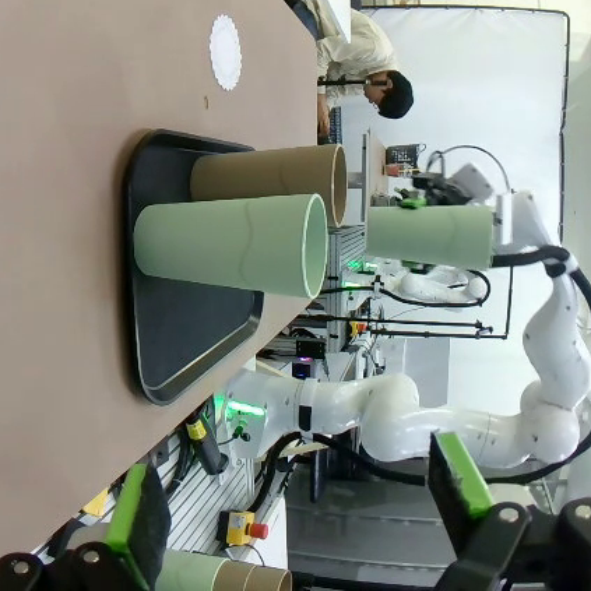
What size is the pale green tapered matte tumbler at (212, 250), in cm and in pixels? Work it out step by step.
Actual size ≈ 16.4 cm
Edges: (134, 254), (326, 245)
Size in the image = √((326 − 134)² + (254 − 245)²) = 192 px
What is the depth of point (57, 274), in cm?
32.9
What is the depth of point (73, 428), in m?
0.347
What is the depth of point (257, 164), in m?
0.477
